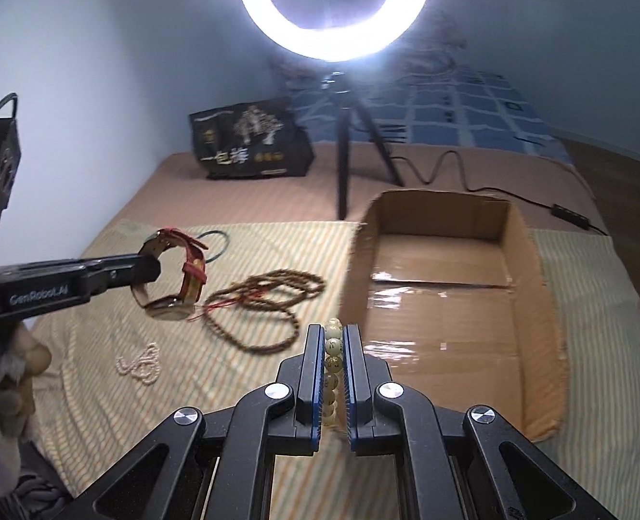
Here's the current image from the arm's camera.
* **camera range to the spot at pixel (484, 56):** 41.0 in
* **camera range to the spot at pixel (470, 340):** 9.6 in
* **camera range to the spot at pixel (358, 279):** 10.8 in
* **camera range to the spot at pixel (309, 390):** 3.1 in
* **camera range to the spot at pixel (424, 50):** 32.0 in
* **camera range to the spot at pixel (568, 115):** 41.2 in
